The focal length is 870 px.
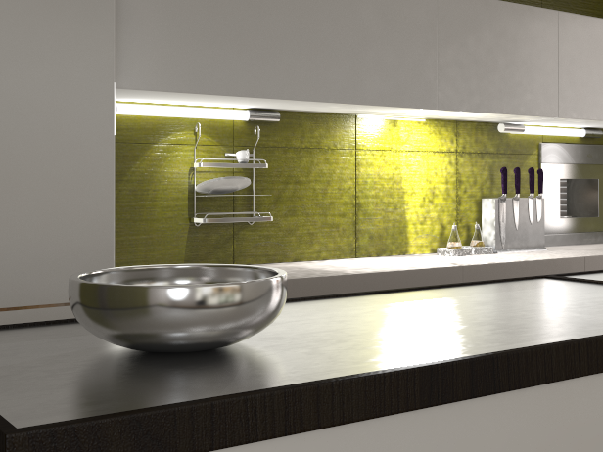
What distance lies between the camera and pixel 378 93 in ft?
9.54

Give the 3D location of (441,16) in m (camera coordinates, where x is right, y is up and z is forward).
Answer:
(0.50, 0.75, 3.05)

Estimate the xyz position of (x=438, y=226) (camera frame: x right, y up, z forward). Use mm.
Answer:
(556, -2, 3515)

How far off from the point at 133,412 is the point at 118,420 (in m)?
0.02

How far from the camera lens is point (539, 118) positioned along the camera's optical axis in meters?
3.45

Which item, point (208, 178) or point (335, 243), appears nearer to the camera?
point (208, 178)

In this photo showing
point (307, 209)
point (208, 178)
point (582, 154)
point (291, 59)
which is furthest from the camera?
point (582, 154)

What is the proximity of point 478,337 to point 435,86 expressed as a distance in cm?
185

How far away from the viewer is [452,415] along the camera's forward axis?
114 centimetres

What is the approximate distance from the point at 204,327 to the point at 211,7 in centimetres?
162

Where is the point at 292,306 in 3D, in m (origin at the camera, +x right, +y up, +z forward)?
(-0.02, -0.15, 1.69)

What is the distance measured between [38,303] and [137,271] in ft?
2.93

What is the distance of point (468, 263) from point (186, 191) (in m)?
1.01

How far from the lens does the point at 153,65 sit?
247 centimetres

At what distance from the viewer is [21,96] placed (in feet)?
7.06

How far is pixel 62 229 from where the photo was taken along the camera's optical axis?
7.29ft

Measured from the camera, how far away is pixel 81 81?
2.23 metres

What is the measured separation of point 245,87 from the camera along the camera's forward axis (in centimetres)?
263

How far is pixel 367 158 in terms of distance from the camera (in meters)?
3.31

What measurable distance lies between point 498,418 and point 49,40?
1.52 metres

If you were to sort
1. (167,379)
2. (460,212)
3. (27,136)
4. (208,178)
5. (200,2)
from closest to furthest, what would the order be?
(167,379) → (27,136) → (200,2) → (208,178) → (460,212)

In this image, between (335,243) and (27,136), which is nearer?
(27,136)

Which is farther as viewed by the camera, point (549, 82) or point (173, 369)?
point (549, 82)
